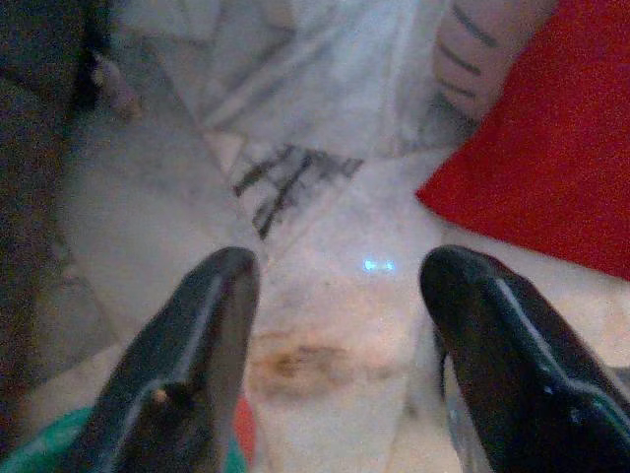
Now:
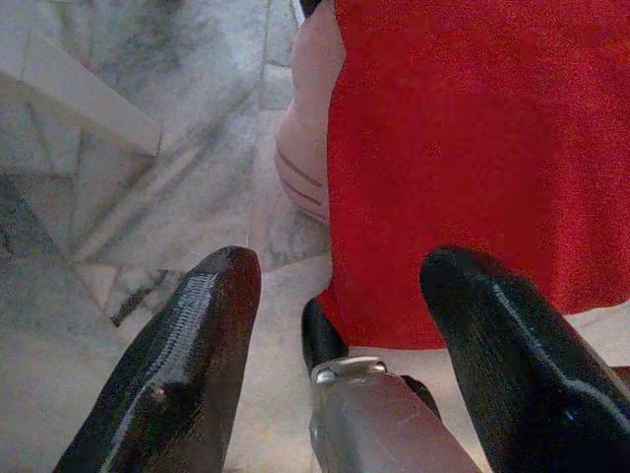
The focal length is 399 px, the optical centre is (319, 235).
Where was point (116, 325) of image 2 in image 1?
[238, 194]
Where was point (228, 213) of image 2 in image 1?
[362, 95]
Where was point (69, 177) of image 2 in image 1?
[206, 44]
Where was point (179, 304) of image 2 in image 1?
on the gripper
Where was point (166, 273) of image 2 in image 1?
[293, 149]
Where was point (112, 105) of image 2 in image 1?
out of view
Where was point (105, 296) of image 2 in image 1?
[230, 164]
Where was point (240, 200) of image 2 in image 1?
[375, 84]
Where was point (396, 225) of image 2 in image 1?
out of view
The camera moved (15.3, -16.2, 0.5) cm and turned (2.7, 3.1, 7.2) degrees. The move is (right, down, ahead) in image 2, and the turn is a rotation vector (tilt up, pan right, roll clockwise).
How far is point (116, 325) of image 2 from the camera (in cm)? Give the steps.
Same point in image 1: (238, 194)
Lens distortion: small
Without the rotation = (238, 194) rotated by (-2.7, -3.1, -7.2) degrees = (212, 224)
Parallax in y = 224 - 325 = -101 px
Pixels from centre = 224 - 235 = -11 px
Depth = (focal length · move down - pixels from centre · move ahead) / parallax = (399 · (-16.2) - (-11) · 0.5) / (-101) = (-6463.8 - (-5.5)) / (-101) = -6458.3 / (-101) = 63.9 cm
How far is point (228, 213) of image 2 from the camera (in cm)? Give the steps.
Same point in image 1: (362, 95)
Lens distortion: small
Without the rotation = (362, 95) rotated by (-2.7, -3.1, -7.2) degrees = (323, 113)
Parallax in y = 113 - 213 = -100 px
Pixels from centre = 113 - 235 = -122 px
Depth = (focal length · move down - pixels from centre · move ahead) / parallax = (399 · (-16.2) - (-122) · 0.5) / (-100) = (-6463.8 - (-61)) / (-100) = -6402.8 / (-100) = 64.0 cm
